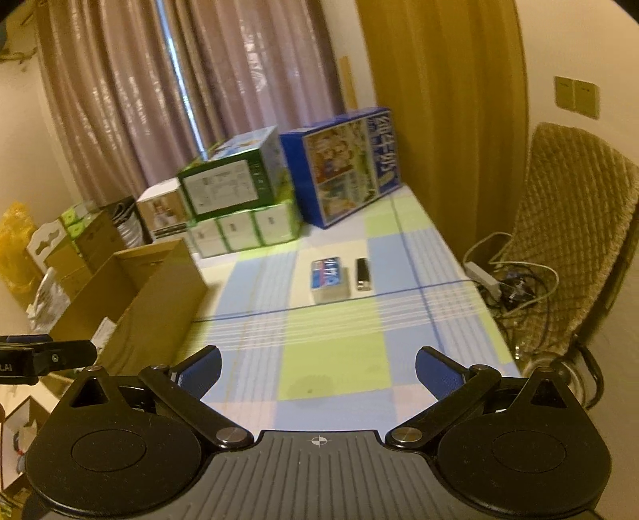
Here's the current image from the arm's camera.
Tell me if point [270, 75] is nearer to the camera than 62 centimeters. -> no
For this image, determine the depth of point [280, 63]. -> about 126.9 centimeters
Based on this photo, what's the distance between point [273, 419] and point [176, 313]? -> about 26.4 centimeters
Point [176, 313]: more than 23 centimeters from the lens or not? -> yes
